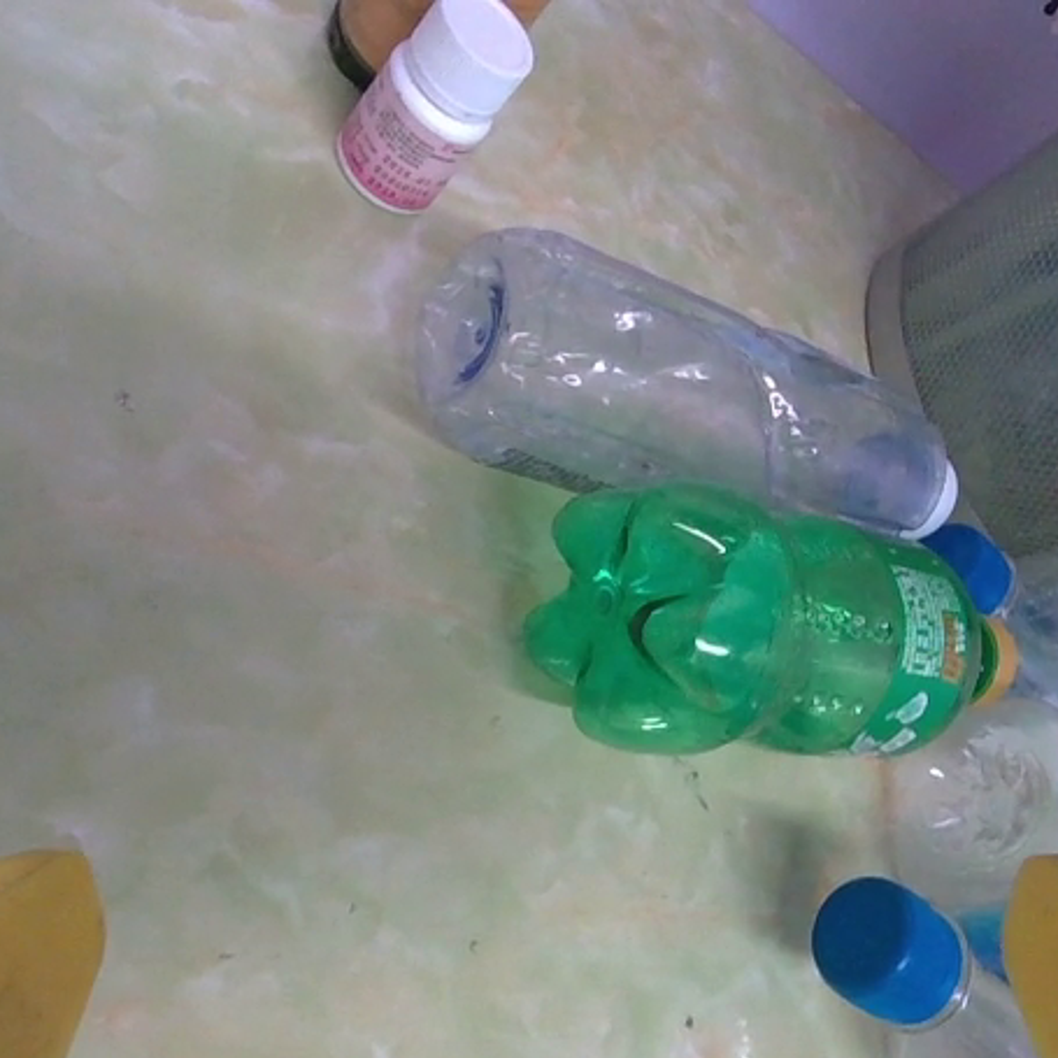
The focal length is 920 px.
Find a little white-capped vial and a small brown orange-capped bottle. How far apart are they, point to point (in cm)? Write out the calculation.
Little white-capped vial: at (429, 110), depth ≈ 21.1 cm
Small brown orange-capped bottle: at (366, 52), depth ≈ 23.3 cm
Offset in the image plane ≈ 3.2 cm
Depth offset = 23.3 − 21.1 = 2.2 cm
Straight-line distance = √(offset in the image plane² + depth offset²) = √(3.2² + 2.2²) = 3.9 cm
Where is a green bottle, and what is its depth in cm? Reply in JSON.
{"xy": [712, 622], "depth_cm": 18.2}
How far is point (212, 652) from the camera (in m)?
0.173
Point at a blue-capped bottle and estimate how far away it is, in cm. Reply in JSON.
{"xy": [894, 954], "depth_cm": 20.9}
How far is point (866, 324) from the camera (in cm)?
38.8
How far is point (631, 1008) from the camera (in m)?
0.205
